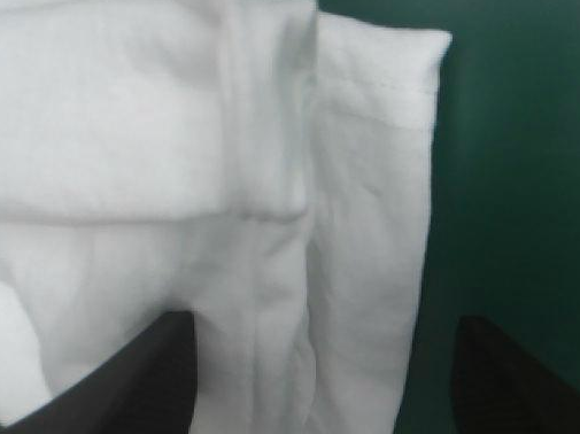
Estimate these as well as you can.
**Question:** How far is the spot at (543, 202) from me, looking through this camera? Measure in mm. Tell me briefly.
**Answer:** Roughly 119mm.

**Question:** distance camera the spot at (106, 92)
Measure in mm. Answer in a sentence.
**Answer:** The depth is 104mm.

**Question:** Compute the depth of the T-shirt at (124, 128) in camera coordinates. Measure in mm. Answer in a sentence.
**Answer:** Its depth is about 103mm.

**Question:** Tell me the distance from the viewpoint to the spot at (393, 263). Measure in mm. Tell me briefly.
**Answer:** Somewhere near 129mm.

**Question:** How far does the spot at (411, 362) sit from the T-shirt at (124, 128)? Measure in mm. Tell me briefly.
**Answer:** Roughly 89mm in a straight line.

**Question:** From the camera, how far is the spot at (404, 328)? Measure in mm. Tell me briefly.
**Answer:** Depth: 137mm.

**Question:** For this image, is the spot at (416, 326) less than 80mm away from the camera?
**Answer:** no

